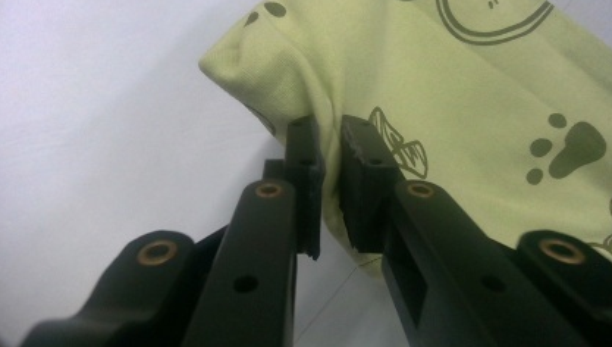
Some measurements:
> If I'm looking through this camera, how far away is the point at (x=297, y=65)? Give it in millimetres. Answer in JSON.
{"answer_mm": 112}
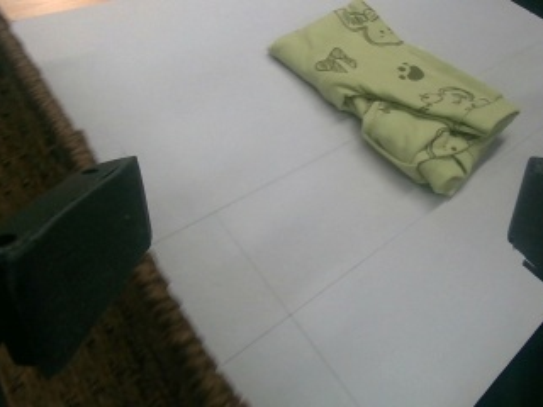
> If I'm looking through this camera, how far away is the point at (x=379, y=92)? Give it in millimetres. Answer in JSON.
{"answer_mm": 314}
